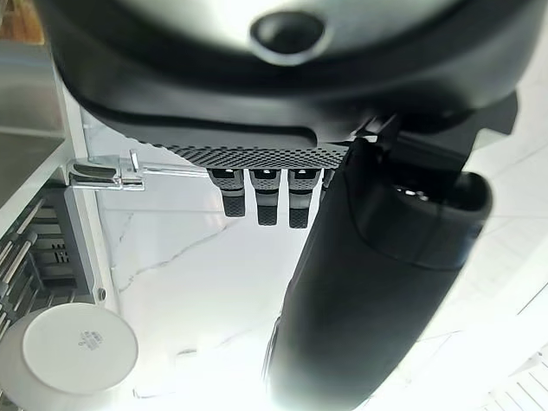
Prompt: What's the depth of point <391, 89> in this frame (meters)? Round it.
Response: 0.05 meters.

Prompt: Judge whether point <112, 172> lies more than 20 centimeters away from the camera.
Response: Yes.

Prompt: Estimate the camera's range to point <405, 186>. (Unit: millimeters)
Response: Point <405, 186> sits about 54 millimeters away.

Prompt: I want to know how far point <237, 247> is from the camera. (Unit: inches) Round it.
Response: Close to 29 inches.

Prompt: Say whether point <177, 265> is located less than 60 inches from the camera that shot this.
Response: Yes.

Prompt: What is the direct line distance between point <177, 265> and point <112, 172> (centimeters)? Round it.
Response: Around 34 centimeters.

